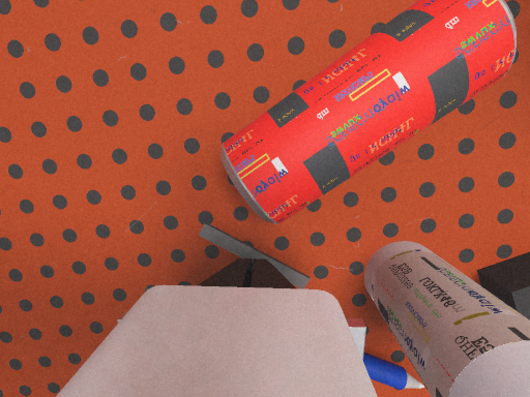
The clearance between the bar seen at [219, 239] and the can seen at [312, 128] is 3.2 centimetres.
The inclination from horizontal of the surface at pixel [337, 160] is 27 degrees.
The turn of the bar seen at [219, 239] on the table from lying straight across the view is 29 degrees.
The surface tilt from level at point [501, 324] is 90 degrees.
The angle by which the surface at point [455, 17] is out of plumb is 67 degrees.
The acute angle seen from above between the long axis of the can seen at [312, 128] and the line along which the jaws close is 36 degrees.
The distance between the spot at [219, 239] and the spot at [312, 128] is 9.9 centimetres.
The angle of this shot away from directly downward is 12 degrees.
